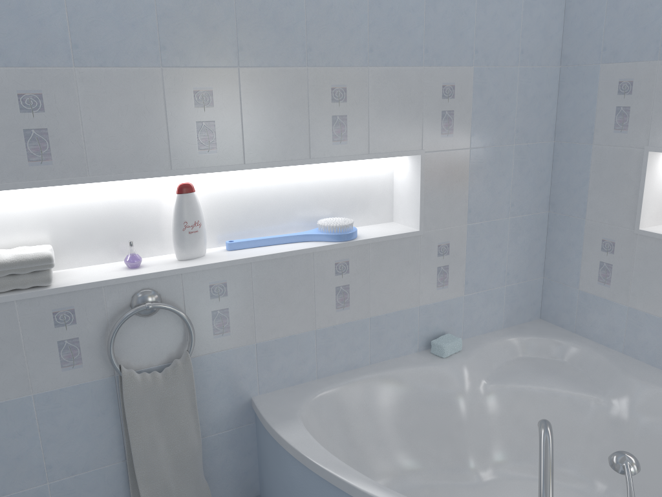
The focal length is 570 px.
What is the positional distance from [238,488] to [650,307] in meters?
1.83

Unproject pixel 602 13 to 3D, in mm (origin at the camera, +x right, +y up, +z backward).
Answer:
(1121, 966, -2364)

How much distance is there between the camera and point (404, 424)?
239 cm

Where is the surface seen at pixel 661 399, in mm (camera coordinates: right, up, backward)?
(1267, -579, -2198)

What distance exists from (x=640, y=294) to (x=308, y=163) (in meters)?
1.49

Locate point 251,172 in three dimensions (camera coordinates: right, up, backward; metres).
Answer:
(-0.31, 0.29, -2.22)

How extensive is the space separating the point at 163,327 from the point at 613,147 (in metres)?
1.94

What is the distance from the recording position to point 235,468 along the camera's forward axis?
226 centimetres

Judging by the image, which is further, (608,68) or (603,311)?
(603,311)

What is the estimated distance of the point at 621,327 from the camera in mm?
2495

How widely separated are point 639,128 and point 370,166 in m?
1.09

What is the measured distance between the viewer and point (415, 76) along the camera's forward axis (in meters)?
2.24

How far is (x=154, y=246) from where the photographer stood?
211 centimetres

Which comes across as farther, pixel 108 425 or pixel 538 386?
pixel 538 386

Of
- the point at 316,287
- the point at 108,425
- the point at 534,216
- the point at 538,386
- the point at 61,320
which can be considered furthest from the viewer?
the point at 534,216

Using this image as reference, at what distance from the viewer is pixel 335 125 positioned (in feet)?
6.97

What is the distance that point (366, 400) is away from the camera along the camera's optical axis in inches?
92.5

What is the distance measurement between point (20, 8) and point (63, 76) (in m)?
0.20

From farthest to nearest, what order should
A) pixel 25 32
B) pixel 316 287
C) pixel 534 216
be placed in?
pixel 534 216, pixel 316 287, pixel 25 32

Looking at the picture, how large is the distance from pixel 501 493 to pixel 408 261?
1.00 meters

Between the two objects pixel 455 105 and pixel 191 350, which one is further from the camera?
pixel 455 105

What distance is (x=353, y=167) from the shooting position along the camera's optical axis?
242 centimetres

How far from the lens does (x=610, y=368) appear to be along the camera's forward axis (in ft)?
7.95
